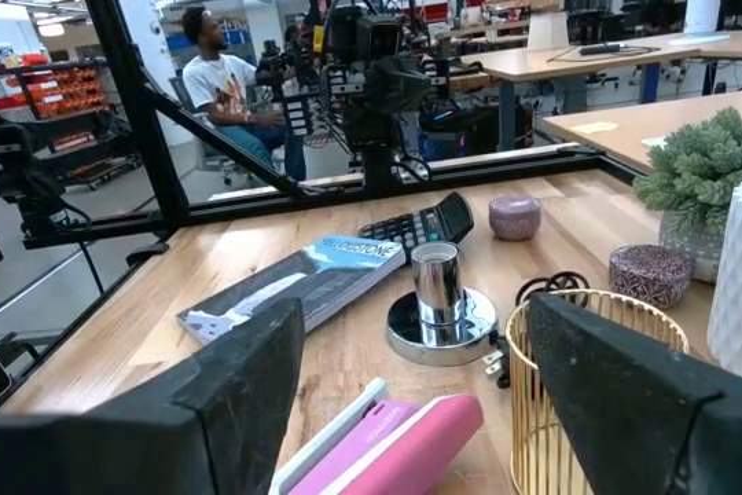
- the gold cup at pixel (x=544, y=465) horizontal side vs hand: right
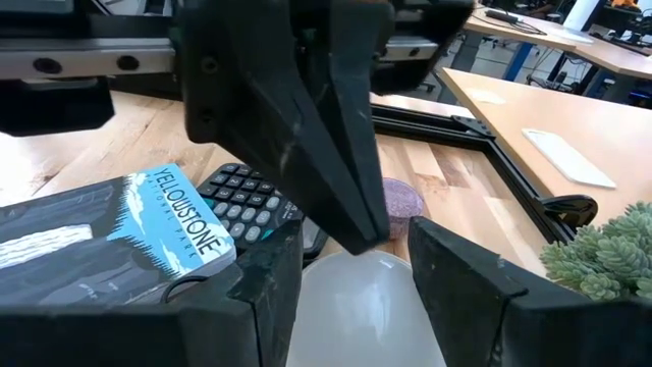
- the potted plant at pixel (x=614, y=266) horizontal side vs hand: right
